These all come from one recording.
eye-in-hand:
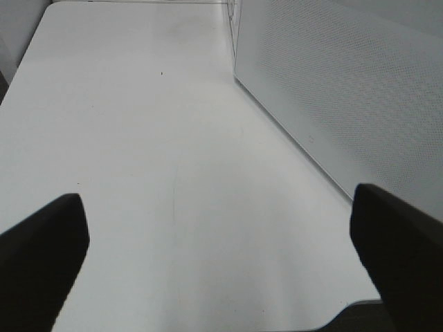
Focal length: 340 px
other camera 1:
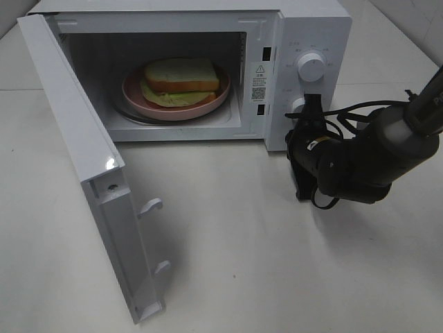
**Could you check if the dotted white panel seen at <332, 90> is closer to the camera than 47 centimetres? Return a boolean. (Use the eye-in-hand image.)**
true

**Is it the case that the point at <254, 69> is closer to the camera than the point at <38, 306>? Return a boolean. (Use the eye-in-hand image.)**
false

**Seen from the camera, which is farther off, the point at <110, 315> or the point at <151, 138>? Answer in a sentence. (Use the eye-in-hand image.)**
Ranking the point at <110, 315> and the point at <151, 138> by depth, the farther comes out as the point at <151, 138>.

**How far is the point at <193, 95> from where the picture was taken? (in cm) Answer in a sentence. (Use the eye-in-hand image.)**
The camera sees the point at <193, 95> at a depth of 52.2 centimetres.

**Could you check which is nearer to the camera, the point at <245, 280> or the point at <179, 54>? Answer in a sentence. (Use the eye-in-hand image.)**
Between the point at <245, 280> and the point at <179, 54>, the one closer to the camera is the point at <245, 280>.

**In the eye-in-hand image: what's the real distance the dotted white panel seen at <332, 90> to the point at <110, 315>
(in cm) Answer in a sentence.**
As the crow flies, the dotted white panel seen at <332, 90> to the point at <110, 315> is 31.1 centimetres.

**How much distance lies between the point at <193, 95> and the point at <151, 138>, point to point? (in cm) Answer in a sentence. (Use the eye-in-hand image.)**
A straight line from the point at <193, 95> to the point at <151, 138> would be 10.6 centimetres long.

